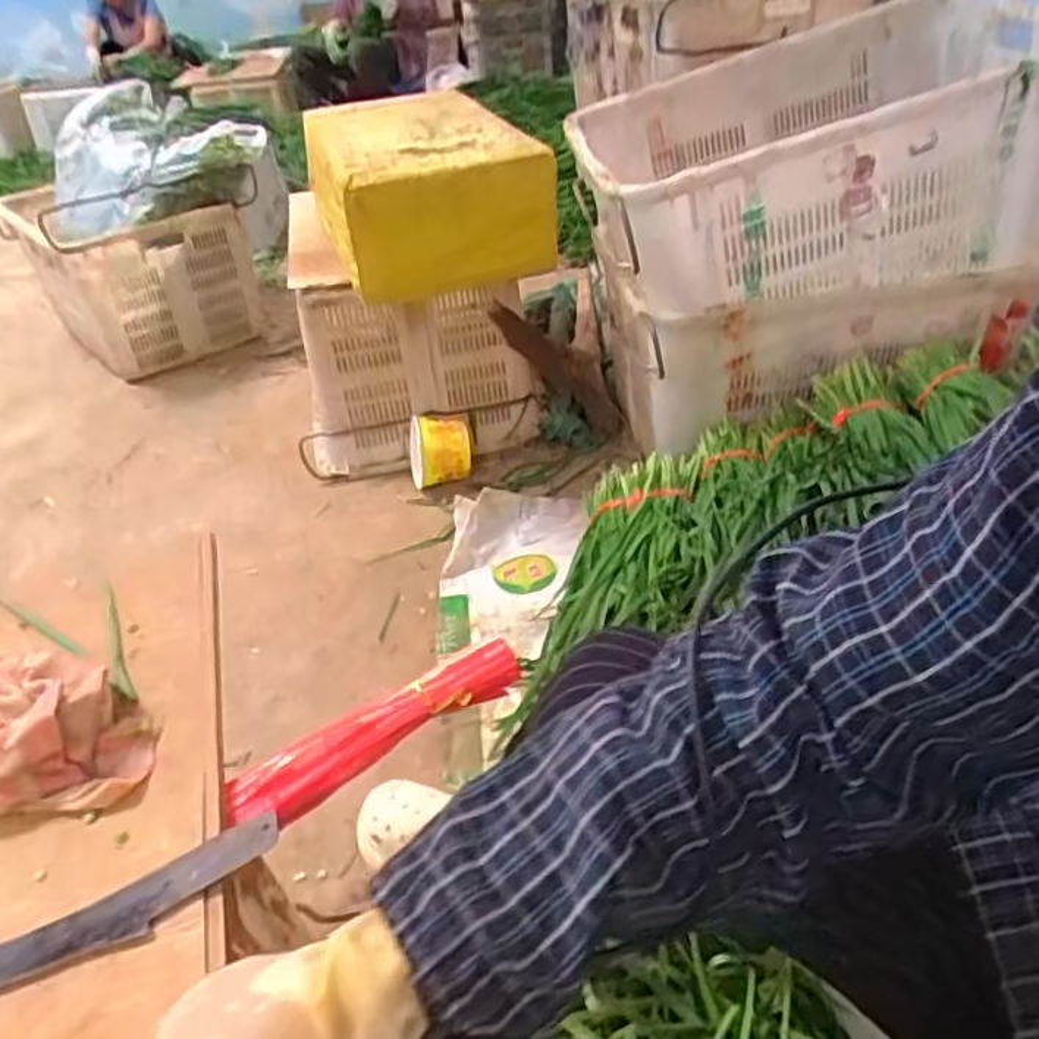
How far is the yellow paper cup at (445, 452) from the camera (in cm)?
151.1
